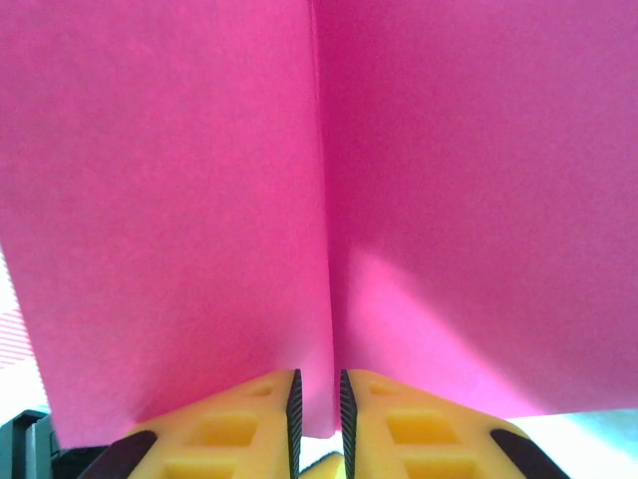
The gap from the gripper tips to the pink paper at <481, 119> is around seventy millimetres.
